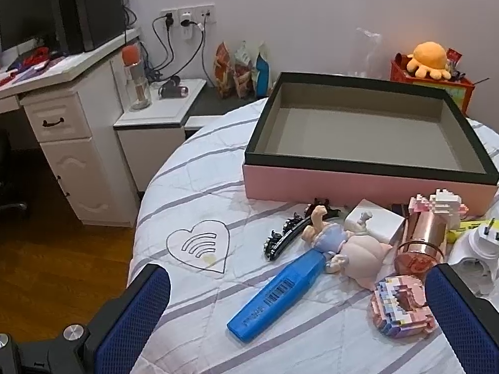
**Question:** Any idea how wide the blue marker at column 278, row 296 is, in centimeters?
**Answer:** 2.6 cm.

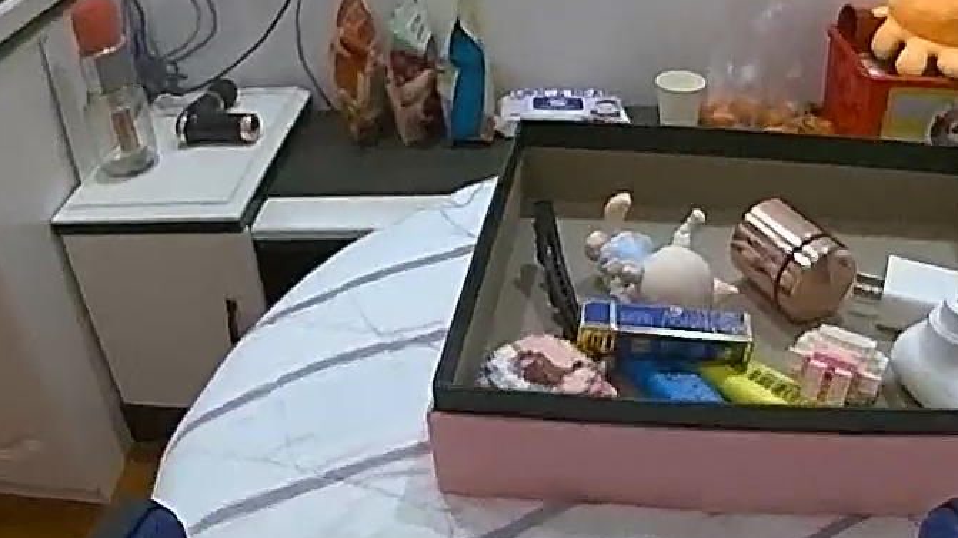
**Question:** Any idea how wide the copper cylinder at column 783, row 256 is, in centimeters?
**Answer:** 4.6 cm.

